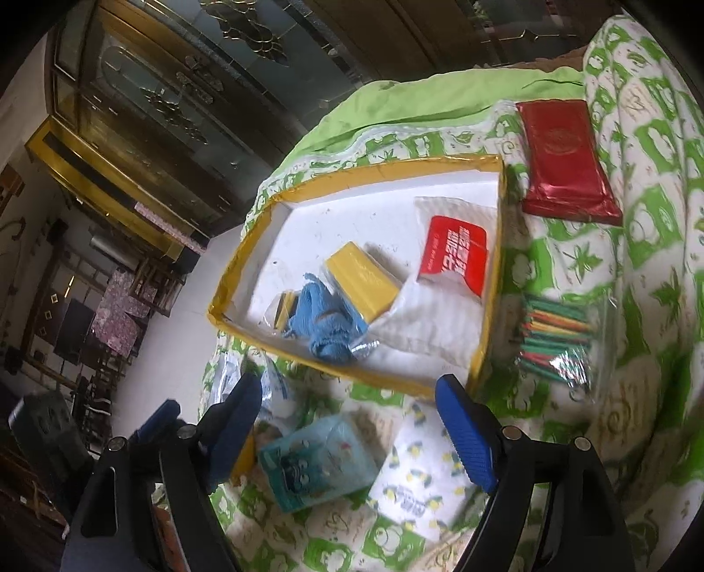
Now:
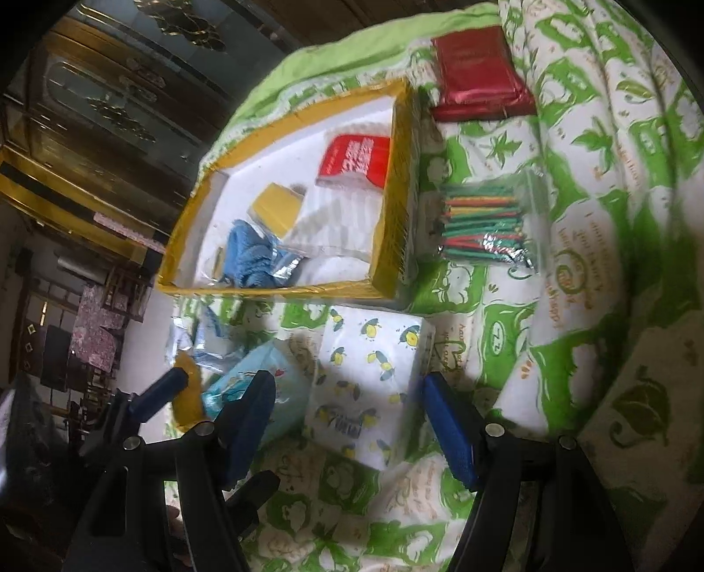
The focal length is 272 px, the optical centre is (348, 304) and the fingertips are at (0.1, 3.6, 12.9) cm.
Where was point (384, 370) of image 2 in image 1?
[456, 469]
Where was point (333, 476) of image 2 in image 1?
[381, 536]
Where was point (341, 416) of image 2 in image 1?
[409, 497]
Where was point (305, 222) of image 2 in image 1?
[399, 316]
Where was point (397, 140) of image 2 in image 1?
[499, 246]
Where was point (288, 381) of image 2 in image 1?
[354, 455]
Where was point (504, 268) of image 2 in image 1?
[566, 389]
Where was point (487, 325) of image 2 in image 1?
[543, 436]
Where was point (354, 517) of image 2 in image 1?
[394, 570]
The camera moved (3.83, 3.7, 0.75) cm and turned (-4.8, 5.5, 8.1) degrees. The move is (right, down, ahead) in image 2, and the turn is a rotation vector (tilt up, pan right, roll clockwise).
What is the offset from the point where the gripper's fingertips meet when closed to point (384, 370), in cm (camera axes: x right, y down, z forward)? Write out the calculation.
Match in image 1: (456, 469)
Lens distortion: too large to triangulate
Estimated depth ≈ 11.5 cm
Right of the camera = (x - centre x) * depth / focal length = (384 - 348) * 11.5 / 272 = 1.5 cm
Down from the camera = (y - centre y) * depth / focal length = (370 - 304) * 11.5 / 272 = 2.8 cm
From the fingertips = (right, down, depth) - fingertips = (1.5, 2.8, 11.5) - (0.1, 3.6, 12.9) = (1.4, -0.8, -1.4) cm
Would closing now pinch that exact spot? maybe
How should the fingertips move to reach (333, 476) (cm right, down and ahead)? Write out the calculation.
Match in image 1: (381, 536)
Lens distortion: too large to triangulate
Estimated depth ≈ 13.8 cm
Right of the camera ≈ -0.9 cm
Down from the camera ≈ 10.3 cm
From the fingertips = (right, down, depth) - fingertips = (-0.9, 10.3, 13.8) - (0.1, 3.6, 12.9) = (-1.0, 6.7, 0.9) cm
Would closing now pinch that exact spot? no
